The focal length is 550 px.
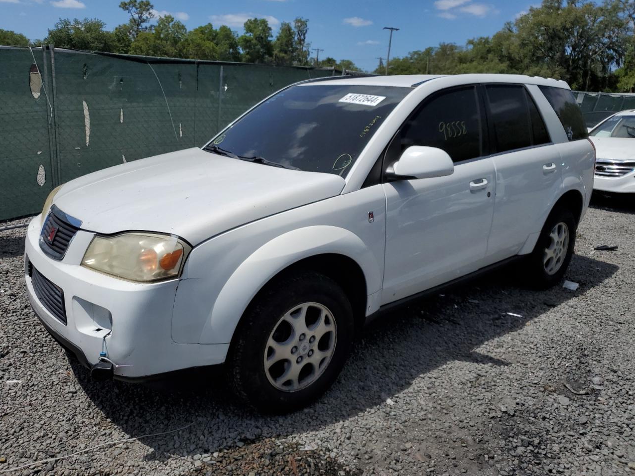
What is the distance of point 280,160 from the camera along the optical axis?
3.47 metres

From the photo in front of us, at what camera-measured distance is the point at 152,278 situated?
2.44 m

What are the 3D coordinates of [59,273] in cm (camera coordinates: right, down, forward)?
(-126, 17, 271)

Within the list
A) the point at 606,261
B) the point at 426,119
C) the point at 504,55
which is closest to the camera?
the point at 426,119

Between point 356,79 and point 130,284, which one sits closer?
point 130,284

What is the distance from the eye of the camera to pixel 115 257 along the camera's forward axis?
256 cm

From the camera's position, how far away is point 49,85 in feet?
22.0

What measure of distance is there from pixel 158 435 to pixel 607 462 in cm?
230

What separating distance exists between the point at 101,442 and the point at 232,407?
0.69m

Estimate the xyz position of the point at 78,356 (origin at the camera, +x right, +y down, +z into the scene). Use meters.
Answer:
(-1.14, 0.57, 2.64)

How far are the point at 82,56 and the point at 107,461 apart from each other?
5926 millimetres

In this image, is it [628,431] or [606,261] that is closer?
[628,431]

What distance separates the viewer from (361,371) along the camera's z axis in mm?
3557

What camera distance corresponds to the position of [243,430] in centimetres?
289

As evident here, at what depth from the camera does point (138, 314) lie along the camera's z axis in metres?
2.41

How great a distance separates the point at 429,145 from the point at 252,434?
6.81 feet

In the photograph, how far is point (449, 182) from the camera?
12.0 feet

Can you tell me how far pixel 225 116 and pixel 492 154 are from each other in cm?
579

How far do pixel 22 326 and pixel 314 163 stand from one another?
7.78 ft

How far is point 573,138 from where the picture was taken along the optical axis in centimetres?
501

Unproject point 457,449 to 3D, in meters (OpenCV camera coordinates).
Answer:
(0.73, 1.10, 2.87)

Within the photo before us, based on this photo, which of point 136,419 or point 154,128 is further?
point 154,128

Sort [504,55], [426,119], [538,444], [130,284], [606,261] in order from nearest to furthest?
[130,284], [538,444], [426,119], [606,261], [504,55]
